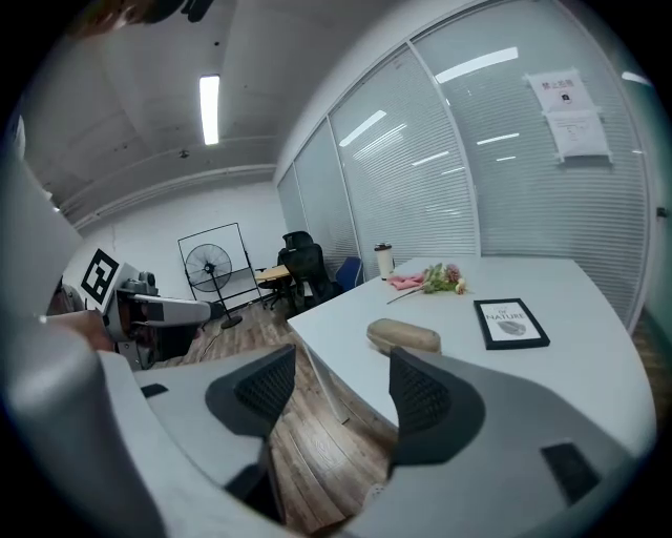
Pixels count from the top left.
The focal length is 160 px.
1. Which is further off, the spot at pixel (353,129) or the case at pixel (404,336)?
the spot at pixel (353,129)
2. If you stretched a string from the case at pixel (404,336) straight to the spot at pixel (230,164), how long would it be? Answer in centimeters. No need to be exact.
384 cm
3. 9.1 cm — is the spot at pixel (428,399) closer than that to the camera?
yes
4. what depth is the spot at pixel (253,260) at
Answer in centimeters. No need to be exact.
303 cm
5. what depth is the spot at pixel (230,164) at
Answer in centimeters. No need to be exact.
243 cm
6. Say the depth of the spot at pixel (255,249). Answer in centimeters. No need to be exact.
305 cm
